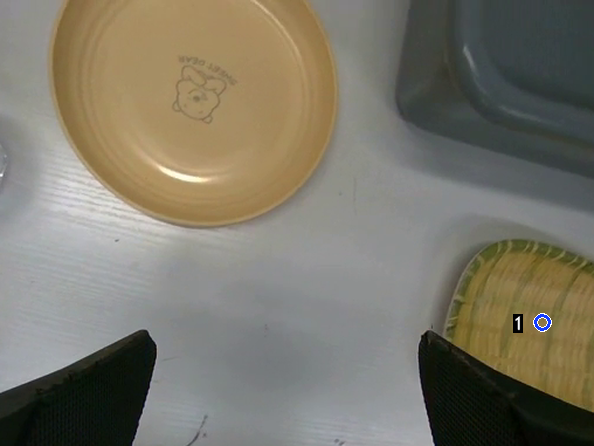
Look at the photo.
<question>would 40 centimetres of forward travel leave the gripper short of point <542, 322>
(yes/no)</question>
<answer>No.</answer>
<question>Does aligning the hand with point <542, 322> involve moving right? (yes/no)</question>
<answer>Yes.</answer>
